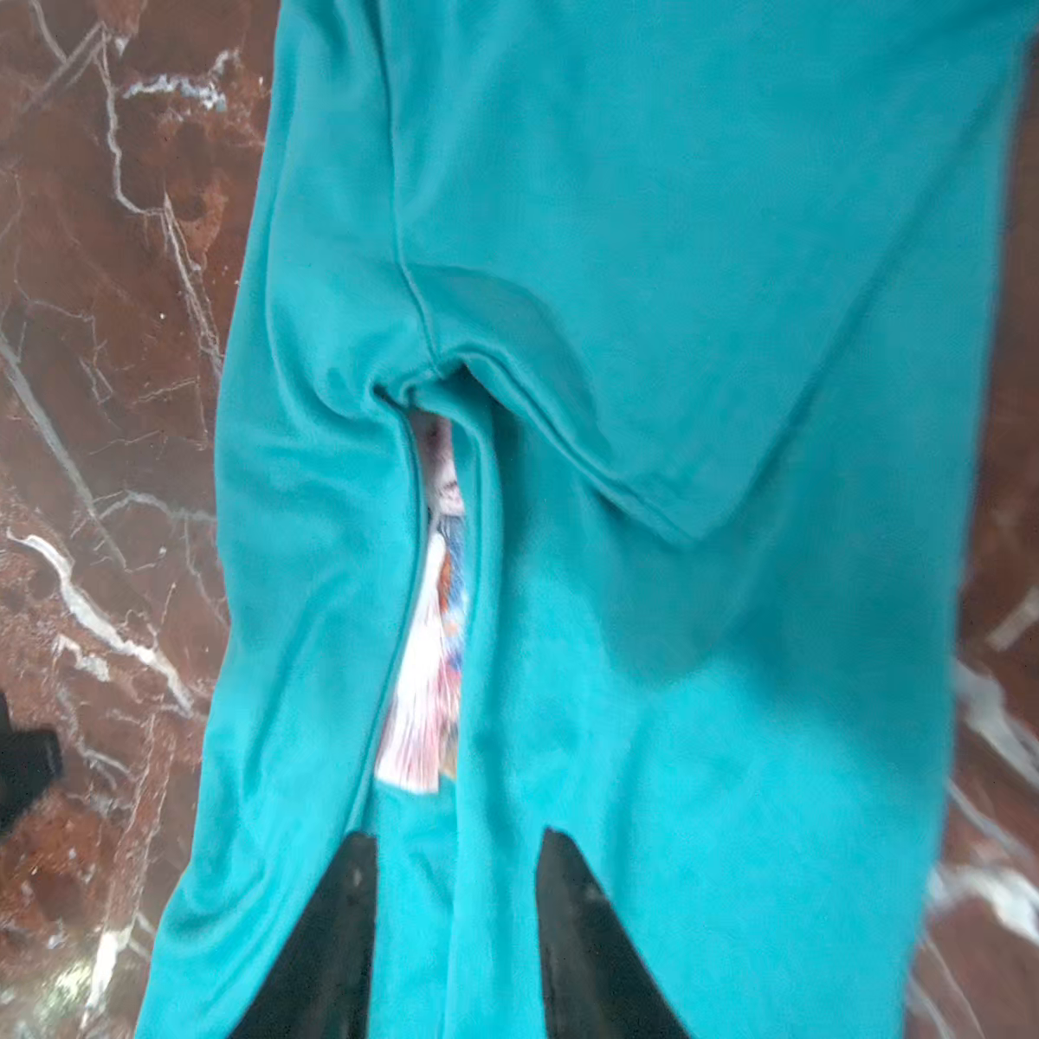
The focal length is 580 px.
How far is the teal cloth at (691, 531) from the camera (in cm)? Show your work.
True span ≈ 19.0 cm
Opposite edges: (217, 471), (959, 566)
Span in the image = √((959 − 217)² + (566 − 471)²) = 748 px
Distance from the camera = focal length × true span ÷ span in the image = 580 × 19.0 ÷ 748 = 14.7 cm
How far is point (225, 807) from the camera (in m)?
0.197
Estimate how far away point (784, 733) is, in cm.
13.1
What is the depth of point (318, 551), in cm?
17.9
